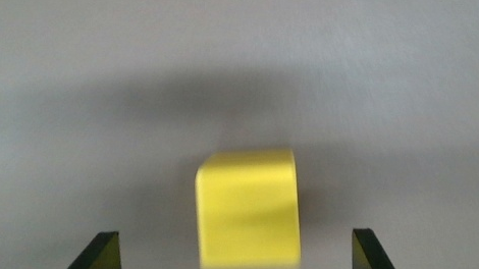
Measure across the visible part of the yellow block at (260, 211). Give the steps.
Actual size ≈ 5.0 cm
Opposite edges: (197, 215), (298, 209)
Apparent size = √((298 − 197)² + (215 − 209)²) = 101 px
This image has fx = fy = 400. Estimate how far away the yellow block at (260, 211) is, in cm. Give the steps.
Depth = focal length × actual size / apparent size = 400 × 5.0 / 101 = 19.8 cm
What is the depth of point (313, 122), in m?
0.237
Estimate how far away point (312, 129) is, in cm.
23.7
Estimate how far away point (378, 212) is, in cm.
23.7
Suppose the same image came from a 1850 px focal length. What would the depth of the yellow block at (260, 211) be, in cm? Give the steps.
Depth = focal length × actual size / apparent size = 1850 × 5.0 / 101 = 91.6 cm
